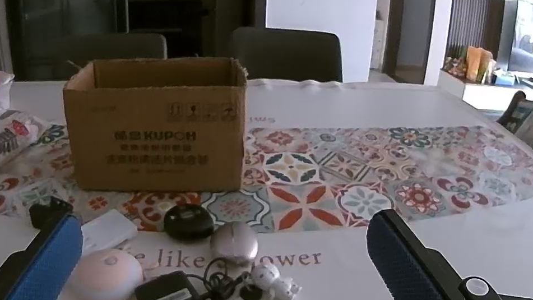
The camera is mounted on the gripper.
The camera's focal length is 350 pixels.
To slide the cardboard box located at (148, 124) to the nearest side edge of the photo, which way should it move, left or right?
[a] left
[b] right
[a]

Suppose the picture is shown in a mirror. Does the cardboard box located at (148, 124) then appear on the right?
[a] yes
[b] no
[a]

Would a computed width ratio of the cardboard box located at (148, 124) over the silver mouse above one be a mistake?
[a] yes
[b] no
[b]

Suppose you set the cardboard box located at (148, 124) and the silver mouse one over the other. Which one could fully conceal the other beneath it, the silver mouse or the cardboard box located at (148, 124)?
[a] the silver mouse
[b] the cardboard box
[b]

